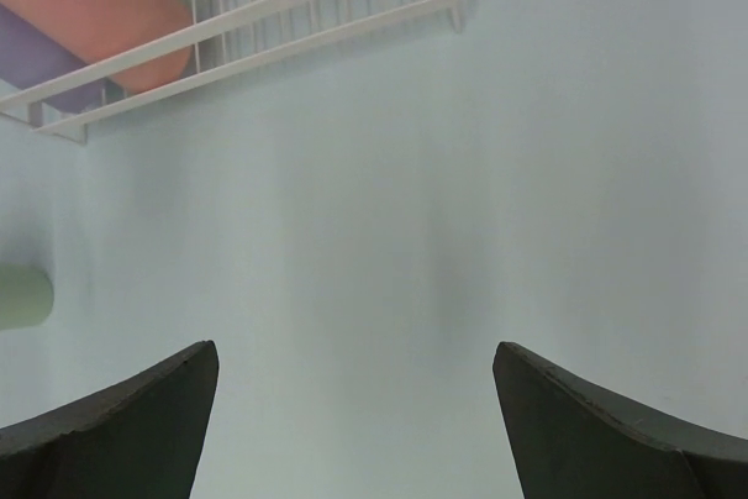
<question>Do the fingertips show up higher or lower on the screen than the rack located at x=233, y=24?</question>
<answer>In the photo, the fingertips appear lower than the rack located at x=233, y=24.</answer>
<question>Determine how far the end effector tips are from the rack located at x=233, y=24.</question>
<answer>27.1 centimetres, roughly.</answer>
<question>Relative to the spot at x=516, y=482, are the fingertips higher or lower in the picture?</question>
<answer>In the picture, the fingertips appear higher than the spot at x=516, y=482.</answer>
